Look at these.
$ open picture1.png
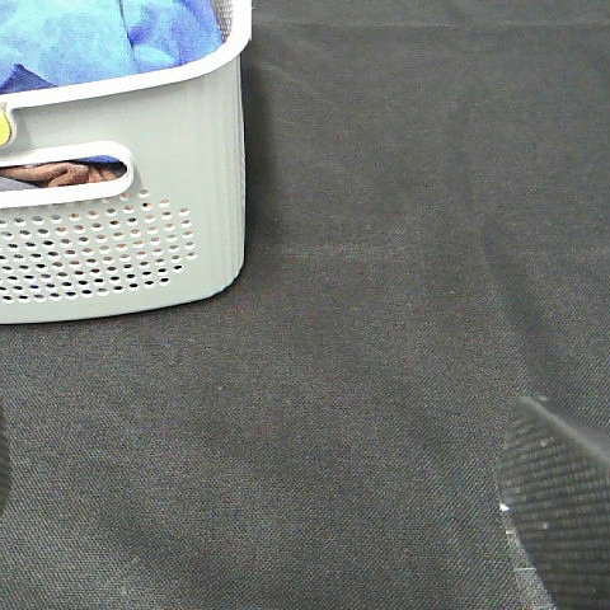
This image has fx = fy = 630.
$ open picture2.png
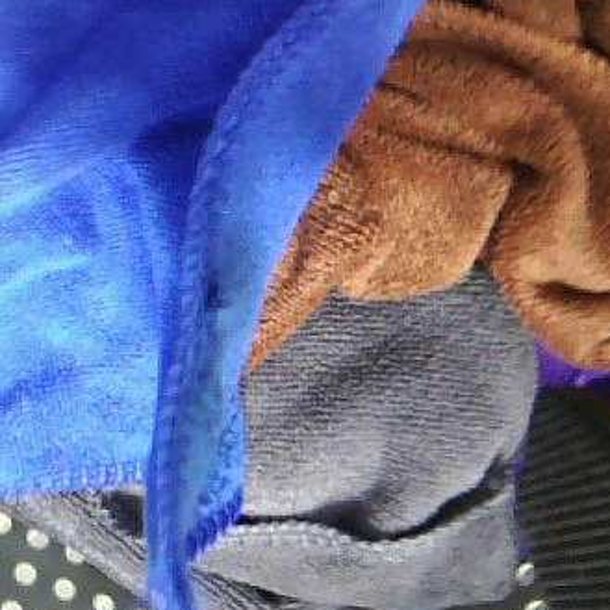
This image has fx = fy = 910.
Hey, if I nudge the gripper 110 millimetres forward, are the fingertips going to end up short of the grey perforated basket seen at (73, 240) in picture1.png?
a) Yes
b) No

a)

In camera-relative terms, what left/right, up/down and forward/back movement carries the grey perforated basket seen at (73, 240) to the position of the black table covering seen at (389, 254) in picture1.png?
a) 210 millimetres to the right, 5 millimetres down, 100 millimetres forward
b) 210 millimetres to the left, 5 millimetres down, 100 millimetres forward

a)

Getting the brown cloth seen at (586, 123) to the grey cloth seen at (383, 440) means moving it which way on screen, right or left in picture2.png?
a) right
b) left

b)

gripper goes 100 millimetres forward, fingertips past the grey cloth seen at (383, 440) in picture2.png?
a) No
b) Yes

b)

